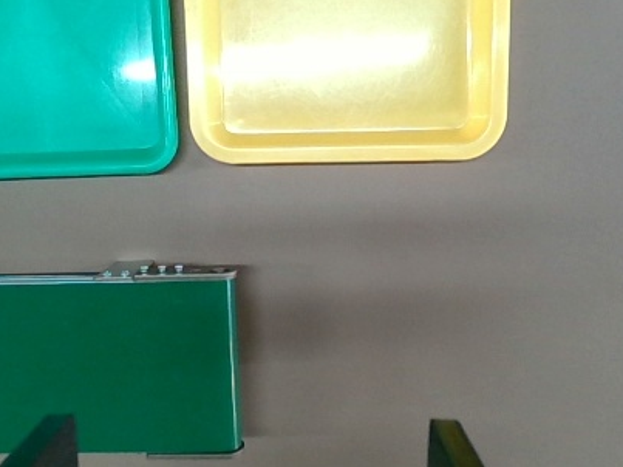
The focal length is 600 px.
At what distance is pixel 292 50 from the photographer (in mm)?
514

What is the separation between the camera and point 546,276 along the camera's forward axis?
54.5 centimetres

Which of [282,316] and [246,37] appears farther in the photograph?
[282,316]

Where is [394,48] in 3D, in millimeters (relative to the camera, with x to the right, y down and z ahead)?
(72, -159, 512)

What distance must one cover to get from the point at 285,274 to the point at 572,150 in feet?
0.907

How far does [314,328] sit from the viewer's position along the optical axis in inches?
21.95

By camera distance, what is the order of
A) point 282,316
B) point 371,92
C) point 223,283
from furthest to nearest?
point 282,316 → point 371,92 → point 223,283

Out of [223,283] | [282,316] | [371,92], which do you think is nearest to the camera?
[223,283]

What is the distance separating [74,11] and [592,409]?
0.593 metres

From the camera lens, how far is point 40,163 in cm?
51.7

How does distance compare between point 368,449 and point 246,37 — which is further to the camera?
point 368,449

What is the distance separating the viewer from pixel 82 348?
1.609 feet

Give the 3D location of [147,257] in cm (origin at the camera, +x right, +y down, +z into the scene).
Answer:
(-15.1, 2.2, 54.9)

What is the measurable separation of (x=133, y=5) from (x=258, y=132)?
0.504 feet

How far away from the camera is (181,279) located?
0.481 m

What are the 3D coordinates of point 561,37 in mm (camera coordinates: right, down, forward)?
(213, -167, 508)

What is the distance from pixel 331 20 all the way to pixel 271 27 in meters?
0.052

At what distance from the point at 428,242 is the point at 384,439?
19.6cm

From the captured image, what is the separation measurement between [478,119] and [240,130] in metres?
0.206

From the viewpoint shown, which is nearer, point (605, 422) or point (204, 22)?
point (204, 22)

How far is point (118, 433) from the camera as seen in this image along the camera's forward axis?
0.503 m

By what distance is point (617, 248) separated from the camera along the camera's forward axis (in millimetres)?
539

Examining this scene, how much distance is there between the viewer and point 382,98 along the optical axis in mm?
520
